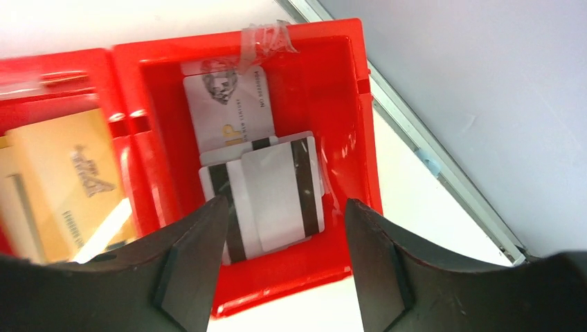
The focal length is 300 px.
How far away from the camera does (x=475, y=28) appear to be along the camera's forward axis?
20.3 cm

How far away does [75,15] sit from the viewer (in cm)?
18.4

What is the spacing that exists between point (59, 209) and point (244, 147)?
0.121m

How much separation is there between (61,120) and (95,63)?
0.249 ft

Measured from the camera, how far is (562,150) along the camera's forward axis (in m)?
0.218

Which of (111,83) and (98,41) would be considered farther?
(98,41)

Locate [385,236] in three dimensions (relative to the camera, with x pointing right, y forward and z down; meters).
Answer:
(0.028, 0.090, 0.021)

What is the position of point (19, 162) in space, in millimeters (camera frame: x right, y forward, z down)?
(-160, 175, -2)

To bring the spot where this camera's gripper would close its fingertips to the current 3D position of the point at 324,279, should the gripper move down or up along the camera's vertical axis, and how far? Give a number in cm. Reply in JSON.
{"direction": "down", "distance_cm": 6.6}

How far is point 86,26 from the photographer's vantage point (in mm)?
187

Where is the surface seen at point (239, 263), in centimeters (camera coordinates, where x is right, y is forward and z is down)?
(-4.0, 23.1, 7.6)

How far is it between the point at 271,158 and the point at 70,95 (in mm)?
132

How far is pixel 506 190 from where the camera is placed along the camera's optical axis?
28.9cm

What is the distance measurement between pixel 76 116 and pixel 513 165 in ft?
1.104

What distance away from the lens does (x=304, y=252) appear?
0.237m

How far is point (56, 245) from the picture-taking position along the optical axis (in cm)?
18.7

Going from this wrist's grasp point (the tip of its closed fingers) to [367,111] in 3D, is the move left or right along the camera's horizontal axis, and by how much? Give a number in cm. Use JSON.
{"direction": "right", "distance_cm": 4.5}

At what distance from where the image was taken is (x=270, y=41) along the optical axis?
0.458 feet

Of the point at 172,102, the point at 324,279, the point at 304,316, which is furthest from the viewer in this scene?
the point at 304,316

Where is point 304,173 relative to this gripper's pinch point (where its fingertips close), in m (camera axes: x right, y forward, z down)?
(0.013, 0.075, -0.012)

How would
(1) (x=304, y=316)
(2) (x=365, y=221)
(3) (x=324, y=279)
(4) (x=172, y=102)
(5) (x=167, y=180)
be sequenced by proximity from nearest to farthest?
(2) (x=365, y=221) < (5) (x=167, y=180) < (4) (x=172, y=102) < (3) (x=324, y=279) < (1) (x=304, y=316)

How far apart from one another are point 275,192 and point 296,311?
0.398 ft

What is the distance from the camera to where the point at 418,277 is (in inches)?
2.54

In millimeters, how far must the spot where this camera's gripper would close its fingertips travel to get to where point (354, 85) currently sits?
71

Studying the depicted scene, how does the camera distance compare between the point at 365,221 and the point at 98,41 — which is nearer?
the point at 365,221

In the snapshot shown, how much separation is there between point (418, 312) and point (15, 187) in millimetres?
223

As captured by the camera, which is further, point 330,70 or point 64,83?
point 330,70
